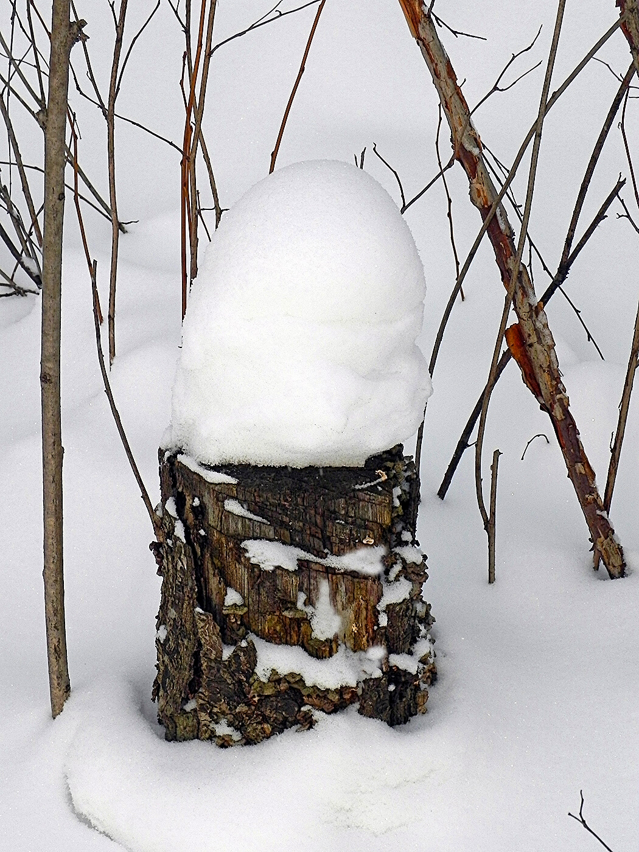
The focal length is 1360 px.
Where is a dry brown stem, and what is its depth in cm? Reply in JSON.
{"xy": [557, 279], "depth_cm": 172.8}
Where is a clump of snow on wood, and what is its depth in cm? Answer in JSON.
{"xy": [302, 326], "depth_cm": 133.8}
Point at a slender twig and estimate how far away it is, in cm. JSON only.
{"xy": [102, 360], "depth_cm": 153.7}
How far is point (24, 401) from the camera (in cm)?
204.5
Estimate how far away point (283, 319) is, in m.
1.341
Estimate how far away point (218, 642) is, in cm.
140.2
